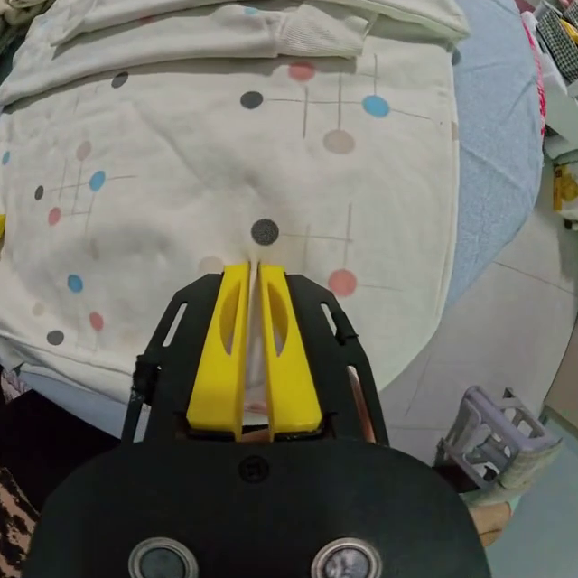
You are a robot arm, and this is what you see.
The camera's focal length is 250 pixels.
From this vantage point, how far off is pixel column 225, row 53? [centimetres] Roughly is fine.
Around 13 centimetres
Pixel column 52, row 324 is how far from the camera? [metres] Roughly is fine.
Around 0.17 metres
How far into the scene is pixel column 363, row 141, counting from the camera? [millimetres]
Around 148 millimetres
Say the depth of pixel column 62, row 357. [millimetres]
Around 161 millimetres
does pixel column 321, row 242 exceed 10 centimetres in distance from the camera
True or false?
True
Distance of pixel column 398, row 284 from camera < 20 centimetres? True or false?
True
